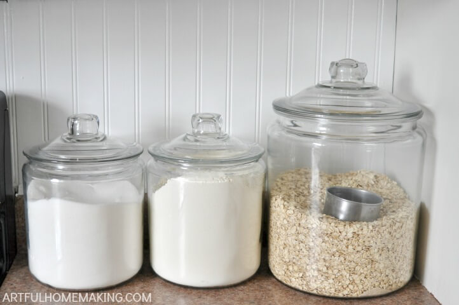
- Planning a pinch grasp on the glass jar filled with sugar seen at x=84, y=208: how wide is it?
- 0.17 m.
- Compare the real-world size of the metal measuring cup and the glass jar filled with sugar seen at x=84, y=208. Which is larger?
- The glass jar filled with sugar.
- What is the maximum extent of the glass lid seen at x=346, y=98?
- 0.22 m.
